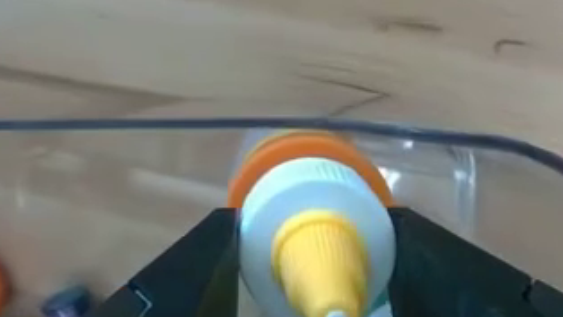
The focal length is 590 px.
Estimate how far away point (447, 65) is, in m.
0.200
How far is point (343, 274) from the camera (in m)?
0.088
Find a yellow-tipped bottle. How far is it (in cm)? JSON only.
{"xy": [320, 258], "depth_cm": 9.0}
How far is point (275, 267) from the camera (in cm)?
9.5
